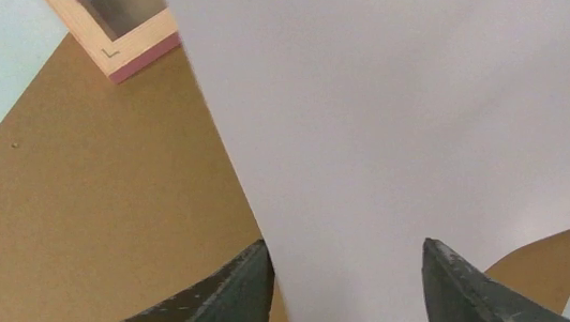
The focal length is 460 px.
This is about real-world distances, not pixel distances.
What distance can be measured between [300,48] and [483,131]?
15.1 cm

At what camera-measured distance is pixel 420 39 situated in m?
0.343

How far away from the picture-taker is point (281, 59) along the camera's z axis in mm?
331

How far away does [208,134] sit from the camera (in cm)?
32.1

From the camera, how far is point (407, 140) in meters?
0.333

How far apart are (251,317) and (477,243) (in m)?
0.265

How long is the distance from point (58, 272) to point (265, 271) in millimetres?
219

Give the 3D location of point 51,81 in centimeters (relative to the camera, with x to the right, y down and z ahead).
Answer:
(-14.5, -4.9, 31.6)

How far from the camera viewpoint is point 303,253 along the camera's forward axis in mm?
316

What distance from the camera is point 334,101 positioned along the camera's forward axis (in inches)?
13.03

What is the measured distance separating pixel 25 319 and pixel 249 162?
16.6 cm

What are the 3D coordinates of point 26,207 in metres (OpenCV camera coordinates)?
(-0.158, 0.029, 0.305)

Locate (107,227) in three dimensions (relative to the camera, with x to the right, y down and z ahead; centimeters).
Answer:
(-11.1, 4.3, 30.7)

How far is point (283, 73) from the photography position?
1.082 ft

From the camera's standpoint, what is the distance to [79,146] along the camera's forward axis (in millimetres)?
313

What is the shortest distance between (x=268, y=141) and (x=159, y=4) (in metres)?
0.116

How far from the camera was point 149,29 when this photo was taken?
1.001 feet

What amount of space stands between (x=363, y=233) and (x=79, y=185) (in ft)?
0.616

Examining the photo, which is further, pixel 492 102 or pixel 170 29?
pixel 492 102
